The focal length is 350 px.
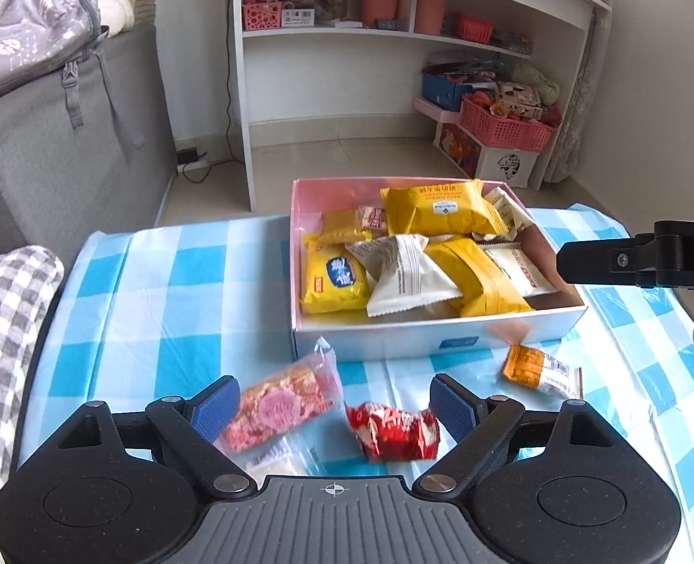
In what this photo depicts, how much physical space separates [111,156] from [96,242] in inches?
10.91

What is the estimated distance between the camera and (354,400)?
248 millimetres

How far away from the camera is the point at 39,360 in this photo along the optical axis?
0.750 feet

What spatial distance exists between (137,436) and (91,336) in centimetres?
24.7

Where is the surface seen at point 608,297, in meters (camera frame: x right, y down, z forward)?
(0.306, 0.014, 0.331)

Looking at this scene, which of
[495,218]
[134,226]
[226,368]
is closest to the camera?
[226,368]

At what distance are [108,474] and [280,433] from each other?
0.17 metres

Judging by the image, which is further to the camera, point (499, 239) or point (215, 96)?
point (215, 96)

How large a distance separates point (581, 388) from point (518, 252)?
6.21 inches

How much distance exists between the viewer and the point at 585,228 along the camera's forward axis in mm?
427

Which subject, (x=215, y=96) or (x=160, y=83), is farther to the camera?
(x=215, y=96)

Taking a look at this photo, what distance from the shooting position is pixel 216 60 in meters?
0.87

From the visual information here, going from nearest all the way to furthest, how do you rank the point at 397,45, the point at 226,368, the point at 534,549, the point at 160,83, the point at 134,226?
the point at 534,549
the point at 226,368
the point at 134,226
the point at 160,83
the point at 397,45

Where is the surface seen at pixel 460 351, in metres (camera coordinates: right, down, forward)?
(0.093, 0.056, 0.273)

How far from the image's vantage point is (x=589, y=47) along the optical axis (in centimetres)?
69.9

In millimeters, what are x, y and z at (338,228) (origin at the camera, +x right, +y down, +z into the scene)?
(-8, -49, 321)

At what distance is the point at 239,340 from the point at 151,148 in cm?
72.3

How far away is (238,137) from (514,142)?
863mm

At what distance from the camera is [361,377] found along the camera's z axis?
26.1 cm

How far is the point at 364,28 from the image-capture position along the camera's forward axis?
80.3 centimetres

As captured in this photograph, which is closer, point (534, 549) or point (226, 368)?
point (534, 549)

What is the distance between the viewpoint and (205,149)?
105.0 cm

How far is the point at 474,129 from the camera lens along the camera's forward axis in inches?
38.89
